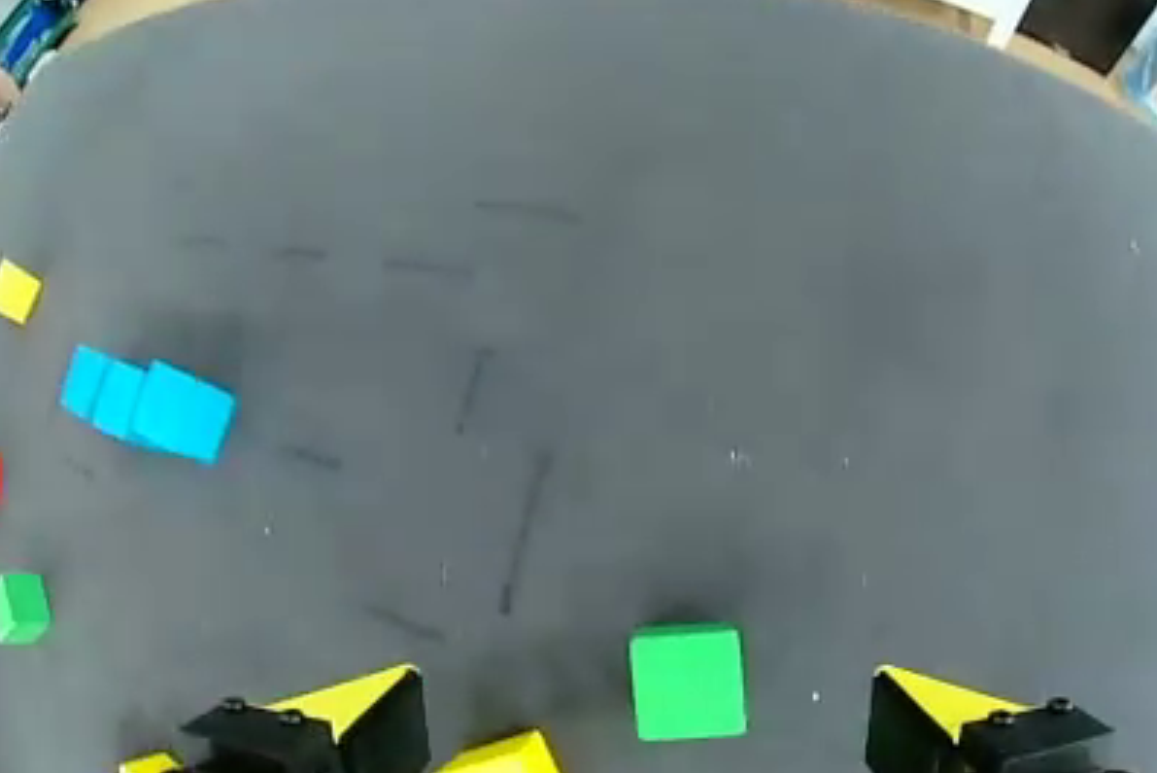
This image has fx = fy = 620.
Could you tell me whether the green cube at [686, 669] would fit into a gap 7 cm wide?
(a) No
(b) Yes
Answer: b
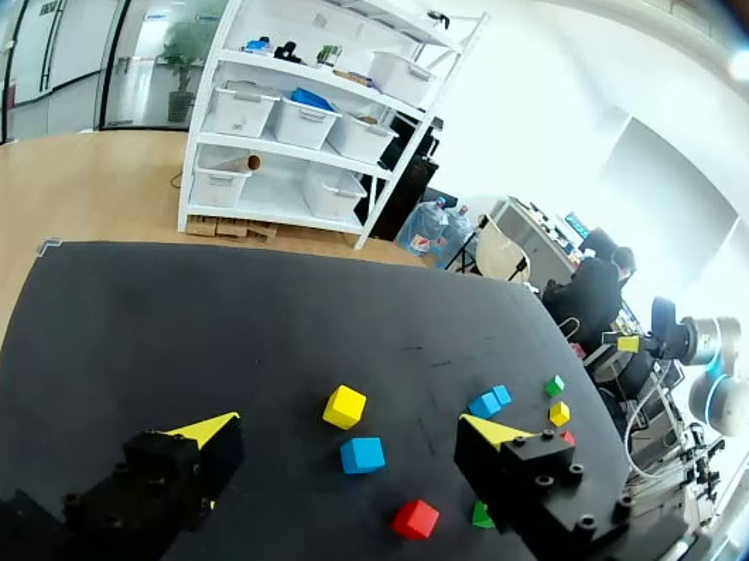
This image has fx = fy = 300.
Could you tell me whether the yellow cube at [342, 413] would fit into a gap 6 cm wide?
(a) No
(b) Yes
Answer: b
